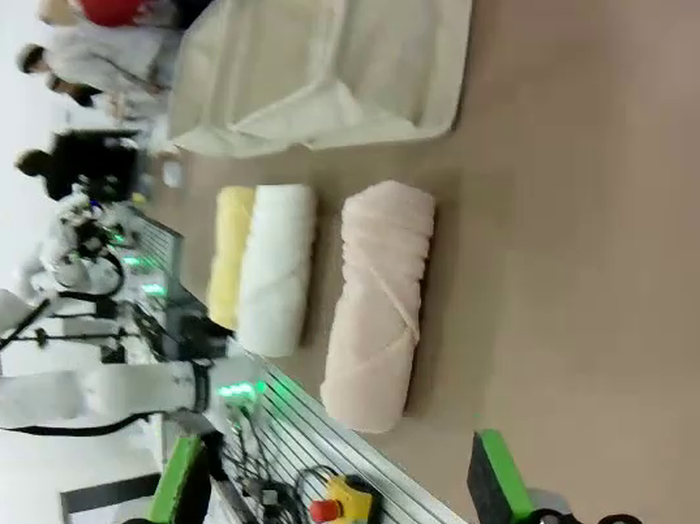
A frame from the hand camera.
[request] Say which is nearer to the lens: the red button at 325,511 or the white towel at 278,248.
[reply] white towel
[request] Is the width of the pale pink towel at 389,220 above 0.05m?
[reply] Yep.
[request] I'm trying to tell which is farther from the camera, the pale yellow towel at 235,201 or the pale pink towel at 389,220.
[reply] pale yellow towel
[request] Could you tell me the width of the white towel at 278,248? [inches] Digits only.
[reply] 3.2
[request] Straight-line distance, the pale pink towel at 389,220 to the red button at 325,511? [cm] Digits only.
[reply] 48.3
